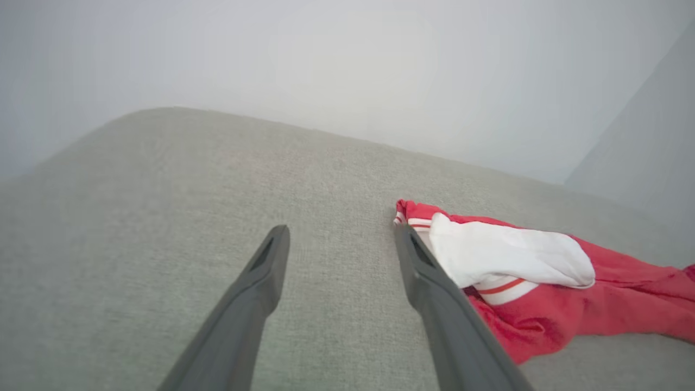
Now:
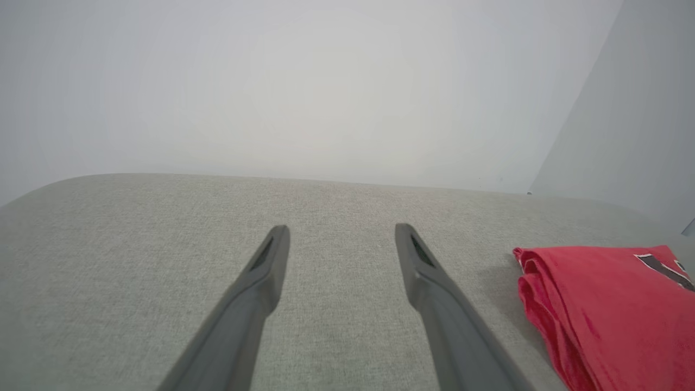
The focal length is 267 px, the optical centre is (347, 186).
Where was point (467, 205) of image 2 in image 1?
[511, 185]
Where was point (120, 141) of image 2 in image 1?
[197, 81]
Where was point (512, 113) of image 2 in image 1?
[562, 110]
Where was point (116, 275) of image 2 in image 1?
[239, 187]
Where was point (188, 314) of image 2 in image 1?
[303, 222]
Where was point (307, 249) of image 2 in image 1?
[383, 193]
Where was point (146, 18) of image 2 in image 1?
out of view
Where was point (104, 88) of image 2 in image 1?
[192, 30]
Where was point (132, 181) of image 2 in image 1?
[223, 117]
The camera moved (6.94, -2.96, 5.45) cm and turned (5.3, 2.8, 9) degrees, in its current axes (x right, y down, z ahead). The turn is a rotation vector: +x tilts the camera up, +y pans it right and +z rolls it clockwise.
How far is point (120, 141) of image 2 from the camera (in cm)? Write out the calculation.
In image 1: (197, 81)
Lens distortion: too large to triangulate
Depth ≈ 50.6 cm
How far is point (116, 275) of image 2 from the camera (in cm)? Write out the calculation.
In image 1: (239, 187)
Lens distortion: too large to triangulate
Depth ≈ 21.1 cm
